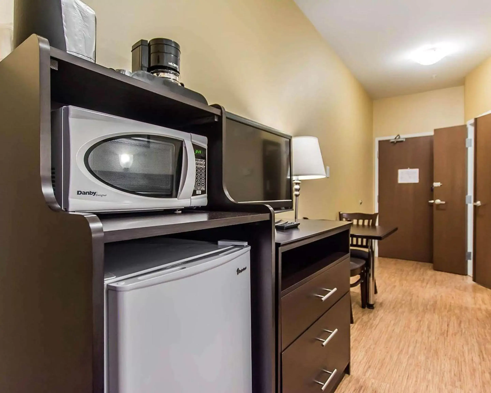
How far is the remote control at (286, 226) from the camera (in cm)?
152.9
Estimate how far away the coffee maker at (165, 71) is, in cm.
102.0
